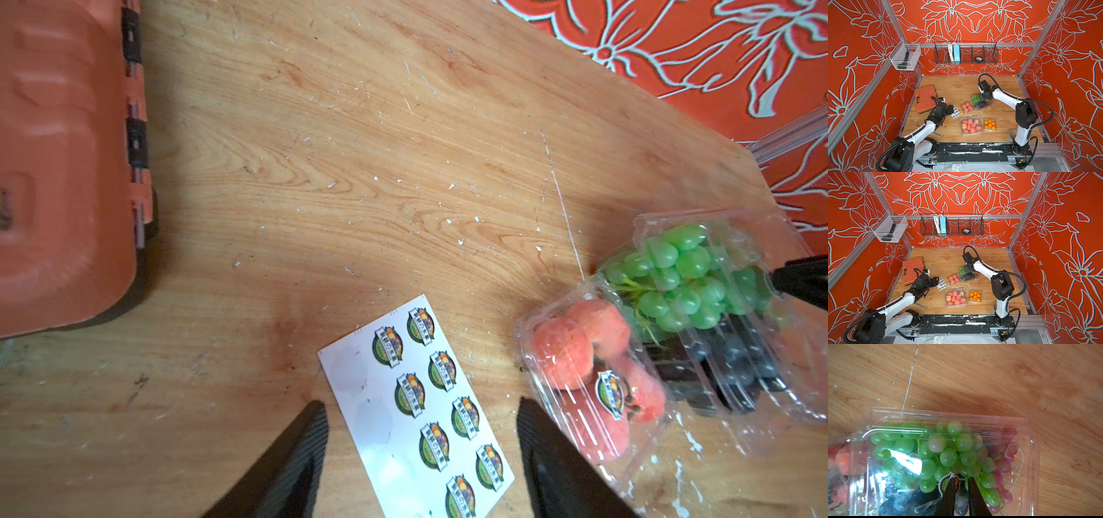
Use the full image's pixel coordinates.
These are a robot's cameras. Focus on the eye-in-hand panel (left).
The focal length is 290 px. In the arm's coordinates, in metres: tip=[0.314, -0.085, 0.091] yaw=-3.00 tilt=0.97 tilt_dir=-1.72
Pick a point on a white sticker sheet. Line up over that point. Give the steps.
White sticker sheet: pixel (381, 431)
Spot straight below the gripper: (366, 408)
Gap right in the picture: about 0.010 m
Gap up in the picture: about -0.010 m
Picture right, in the arm's axes = (cos(yaw), sin(yaw)) = (cos(-3.00), sin(-3.00)) = (-0.990, -0.141)
Picture up, in the arm's axes = (-sin(yaw), cos(yaw)) = (0.141, -0.990)
Move = gap right * picture right + gap up * picture up = 0.010 * (-0.990, -0.141) + (-0.010) * (0.141, -0.990) = (-0.011, 0.008) m
Goal = tip + move = (0.314, -0.085) + (-0.011, 0.008) = (0.303, -0.077) m
Length of the move = sqrt((-0.011)^2 + 0.008^2) = 0.014 m
Lined up already (within 0.02 m)? 0.014 < 0.02, so yes
